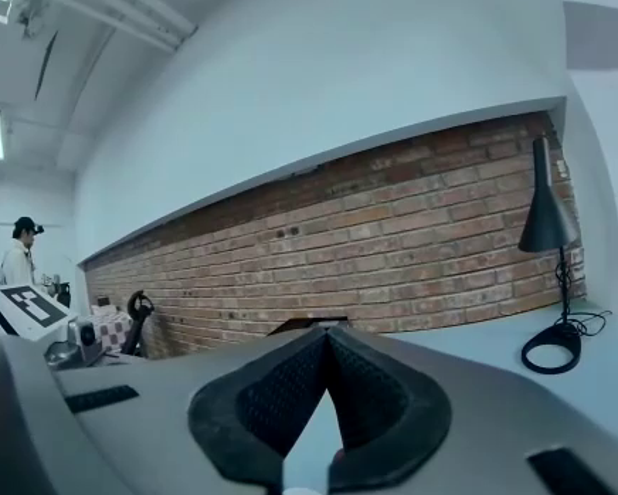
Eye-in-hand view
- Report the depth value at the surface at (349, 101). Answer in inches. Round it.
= 24
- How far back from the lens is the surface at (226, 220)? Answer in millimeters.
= 1053
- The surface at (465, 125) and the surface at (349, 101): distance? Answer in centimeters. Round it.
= 42
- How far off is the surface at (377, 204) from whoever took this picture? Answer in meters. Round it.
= 0.72
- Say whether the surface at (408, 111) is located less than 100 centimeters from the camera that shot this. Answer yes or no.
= yes
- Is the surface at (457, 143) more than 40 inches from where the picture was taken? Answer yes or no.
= no
